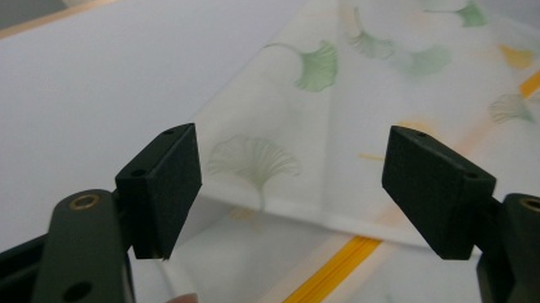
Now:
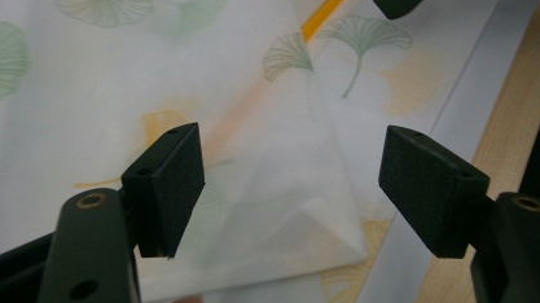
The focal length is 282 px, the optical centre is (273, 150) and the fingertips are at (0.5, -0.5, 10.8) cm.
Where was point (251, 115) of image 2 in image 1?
[484, 143]
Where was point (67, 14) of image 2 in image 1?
[350, 44]
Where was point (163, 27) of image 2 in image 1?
[402, 66]
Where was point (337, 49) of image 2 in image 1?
out of view
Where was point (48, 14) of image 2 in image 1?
[342, 41]
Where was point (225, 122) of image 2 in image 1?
[463, 142]
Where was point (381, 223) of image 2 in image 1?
out of view
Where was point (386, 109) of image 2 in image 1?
out of view
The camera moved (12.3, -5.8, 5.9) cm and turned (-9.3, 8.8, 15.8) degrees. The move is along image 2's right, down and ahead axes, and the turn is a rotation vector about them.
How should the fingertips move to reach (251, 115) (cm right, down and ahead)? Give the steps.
In image 1: (484, 143)
Lens distortion: small
Without the rotation = (484, 143) rotated by (9.3, -8.8, -15.8) degrees = (414, 51)
Shift in x = 414 - 251 = 163 px
Pixels from centre = 414 - 273 = 141 px
Depth = (focal length × move right - pixels from centre × move ahead) / shift = (282 × 12.3 - 141 × 5.9) / 163 = (3468.6 - 831.9) / 163 = 2636.7 / 163 = 16.2 cm
Right of the camera = (x - centre x) × depth / focal length = (251 - 273) × 16.2 / 282 = -1.3 cm
Down from the camera = (y - centre y) × depth / focal length = (115 - 150) × 16.2 / 282 = -2.0 cm
Offset = (right, down, depth) - fingertips = (-1.3, -2.0, 16.2) - (0.5, -0.5, 10.8) = (-1.8, -1.5, 5.4) cm
Would closing now pinch that exact spot? no
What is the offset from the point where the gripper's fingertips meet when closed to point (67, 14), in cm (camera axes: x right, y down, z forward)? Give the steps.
In image 1: (350, 44)
Lens distortion: small
Without the rotation = (350, 44) rotated by (9.3, -8.8, -15.8) degrees = (270, -21)
Shift in x = 270 - 67 = 203 px
Pixels from centre = 270 - 273 = -3 px
Depth = (focal length × move right - pixels from centre × move ahead) / shift = (282 × 12.3 - (-3) × 5.9) / 203 = (3468.6 - (-17.7)) / 203 = 3486.3 / 203 = 17.2 cm
Right of the camera ≈ -12.7 cm
Down from the camera ≈ -8.4 cm
Offset = (right, down, depth) - fingertips = (-12.7, -8.4, 17.2) - (0.5, -0.5, 10.8) = (-13.2, -7.9, 6.4) cm
Would closing now pinch that exact spot? no
